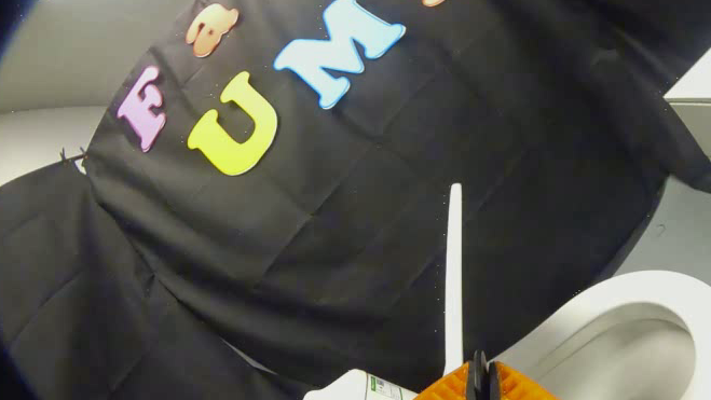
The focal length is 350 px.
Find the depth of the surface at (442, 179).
103.4 centimeters
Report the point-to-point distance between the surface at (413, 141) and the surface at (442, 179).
15.7 centimeters
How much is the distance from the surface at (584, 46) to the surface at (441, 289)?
104.0 centimeters
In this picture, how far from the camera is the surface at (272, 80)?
108.7 centimeters
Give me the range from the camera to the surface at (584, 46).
87.3 centimeters
